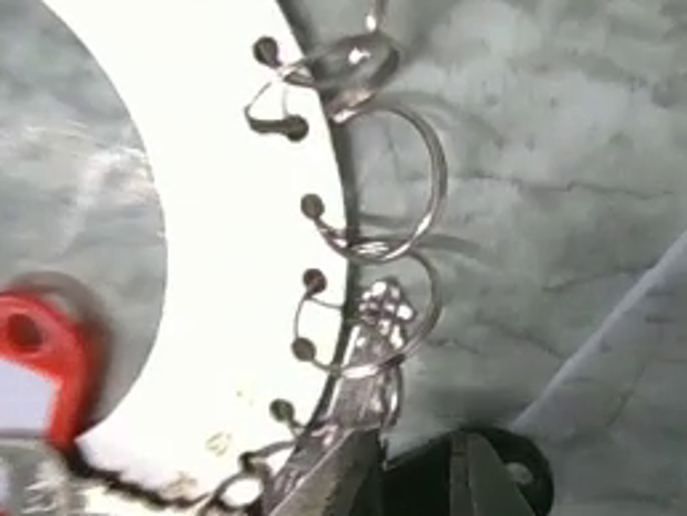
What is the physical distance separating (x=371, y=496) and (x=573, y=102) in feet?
0.20

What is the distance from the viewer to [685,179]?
144mm

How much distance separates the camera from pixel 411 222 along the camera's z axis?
6.11 inches

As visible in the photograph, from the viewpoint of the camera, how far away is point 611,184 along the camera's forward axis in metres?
0.15

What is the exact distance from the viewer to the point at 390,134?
0.15 m

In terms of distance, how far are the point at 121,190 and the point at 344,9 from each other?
0.04 m

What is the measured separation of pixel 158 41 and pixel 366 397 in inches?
2.44

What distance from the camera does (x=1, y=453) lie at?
0.597 feet

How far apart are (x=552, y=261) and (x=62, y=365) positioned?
7.9cm

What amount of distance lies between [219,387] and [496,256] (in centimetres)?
5.0

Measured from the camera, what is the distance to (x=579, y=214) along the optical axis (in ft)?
0.49

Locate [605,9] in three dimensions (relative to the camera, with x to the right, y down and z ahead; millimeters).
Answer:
(35, -33, 140)

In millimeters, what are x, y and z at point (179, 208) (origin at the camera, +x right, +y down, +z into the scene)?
(-24, -7, 163)

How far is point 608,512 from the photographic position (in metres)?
0.16

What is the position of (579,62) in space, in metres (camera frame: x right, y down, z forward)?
(0.032, -0.027, 0.142)

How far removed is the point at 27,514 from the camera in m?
0.19

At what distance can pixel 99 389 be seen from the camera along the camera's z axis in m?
0.18
